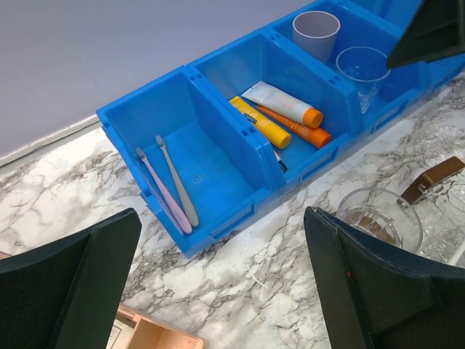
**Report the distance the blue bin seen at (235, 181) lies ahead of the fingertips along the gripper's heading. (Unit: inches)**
8.1

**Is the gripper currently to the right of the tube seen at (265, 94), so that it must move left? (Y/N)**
N

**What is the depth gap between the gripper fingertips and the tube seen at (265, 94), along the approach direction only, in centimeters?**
36.1

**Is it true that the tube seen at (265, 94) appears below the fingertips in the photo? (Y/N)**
N

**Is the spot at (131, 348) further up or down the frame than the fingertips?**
down

